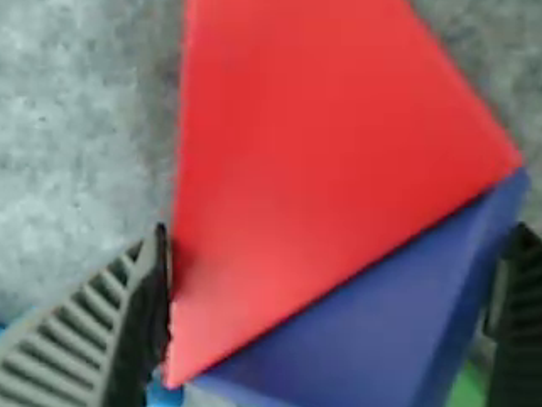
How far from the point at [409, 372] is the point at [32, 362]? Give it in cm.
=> About 5.1 cm.
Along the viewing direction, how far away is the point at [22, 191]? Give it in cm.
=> About 11.9 cm.
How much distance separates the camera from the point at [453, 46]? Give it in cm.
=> About 11.2 cm.
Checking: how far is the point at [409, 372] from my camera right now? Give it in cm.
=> About 10.9 cm.
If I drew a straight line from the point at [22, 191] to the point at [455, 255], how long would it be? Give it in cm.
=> About 6.7 cm.
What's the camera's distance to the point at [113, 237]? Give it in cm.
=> About 12.4 cm.
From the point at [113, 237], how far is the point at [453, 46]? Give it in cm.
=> About 6.1 cm.
